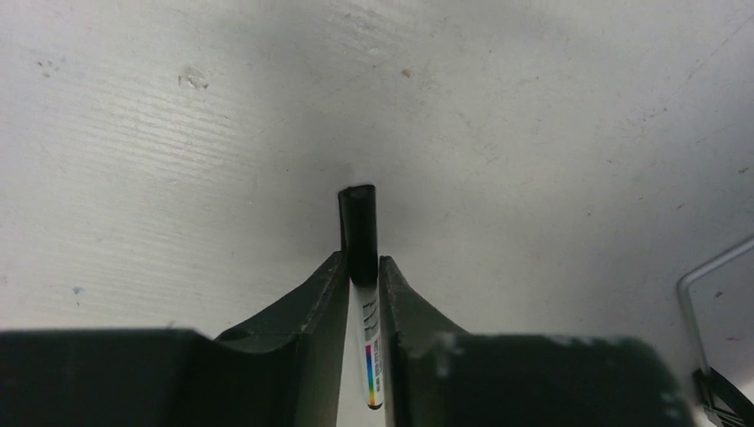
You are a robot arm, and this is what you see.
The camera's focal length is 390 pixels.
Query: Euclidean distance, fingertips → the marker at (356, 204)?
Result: 0.025 m
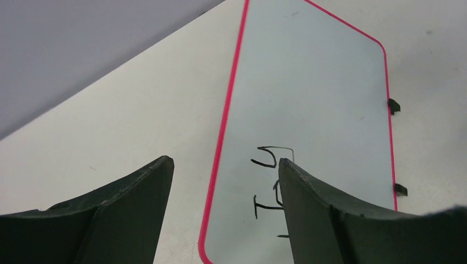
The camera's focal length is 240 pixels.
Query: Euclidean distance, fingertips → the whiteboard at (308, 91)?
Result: 0.246 m
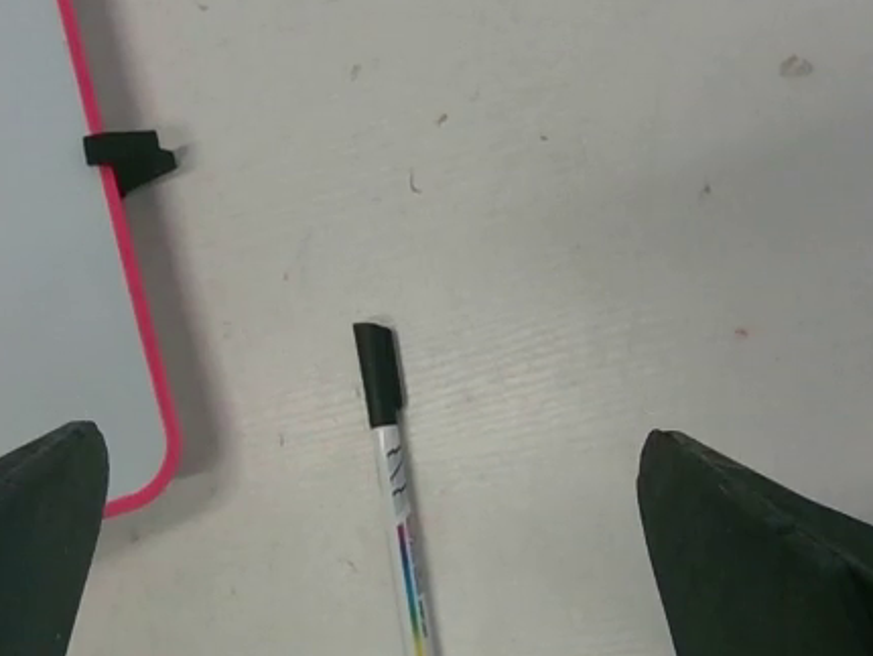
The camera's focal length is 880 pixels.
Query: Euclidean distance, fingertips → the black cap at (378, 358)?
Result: 0.195 m
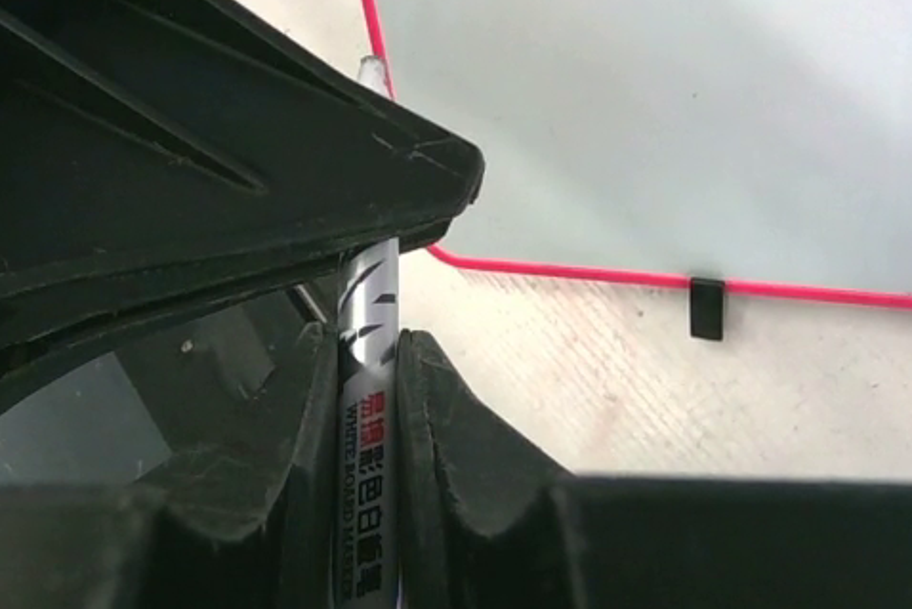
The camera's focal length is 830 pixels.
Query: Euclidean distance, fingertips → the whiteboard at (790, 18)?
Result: 0.212 m
